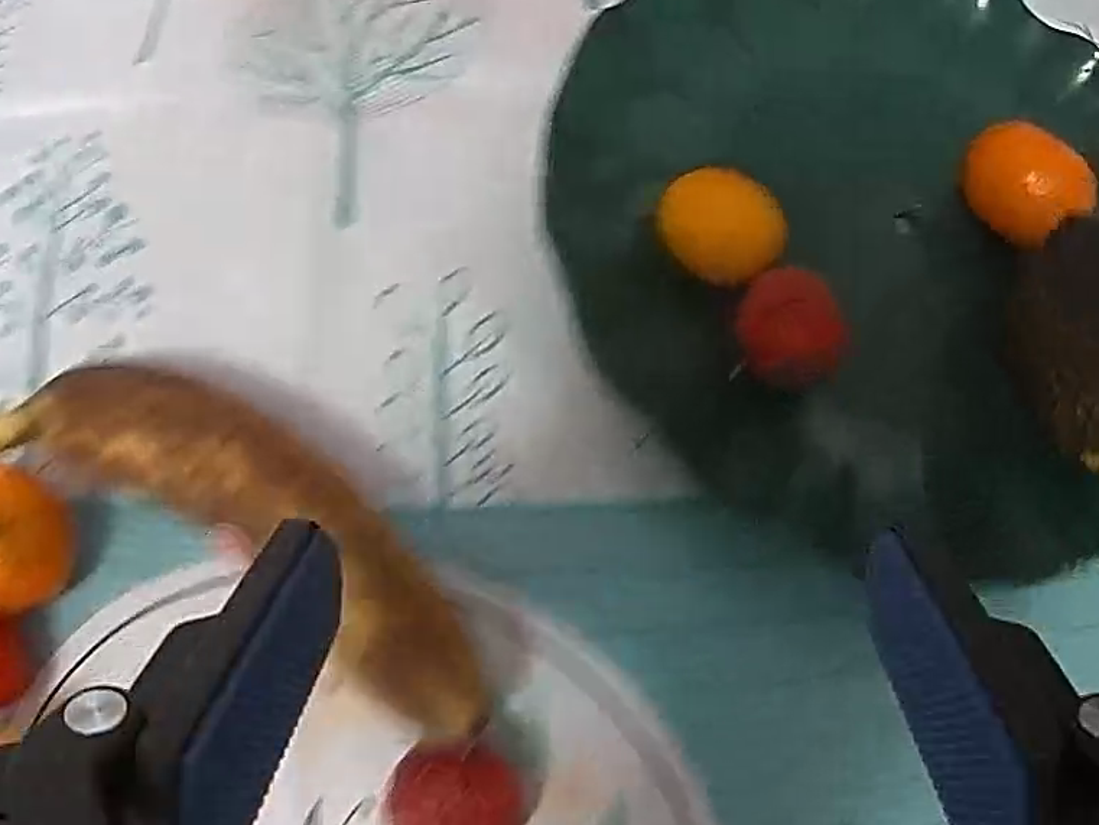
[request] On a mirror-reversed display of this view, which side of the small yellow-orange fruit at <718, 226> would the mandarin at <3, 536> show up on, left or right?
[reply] right
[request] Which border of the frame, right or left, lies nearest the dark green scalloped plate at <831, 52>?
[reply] right
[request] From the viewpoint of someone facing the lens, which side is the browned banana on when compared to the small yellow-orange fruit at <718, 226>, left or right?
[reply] right
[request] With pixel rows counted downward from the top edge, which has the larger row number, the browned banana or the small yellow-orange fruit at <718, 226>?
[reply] the browned banana
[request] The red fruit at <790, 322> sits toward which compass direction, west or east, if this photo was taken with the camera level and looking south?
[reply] west
